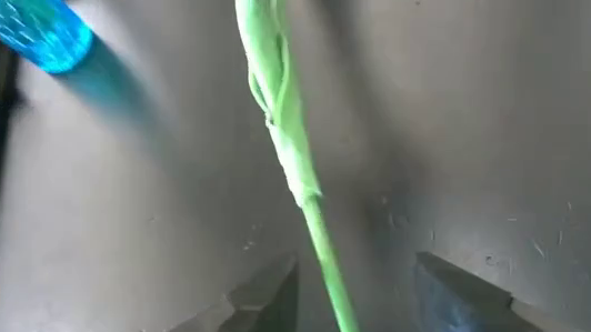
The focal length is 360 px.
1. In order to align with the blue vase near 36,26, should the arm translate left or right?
Should be left.
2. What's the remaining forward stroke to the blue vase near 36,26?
Looks like 23.7 centimeters.
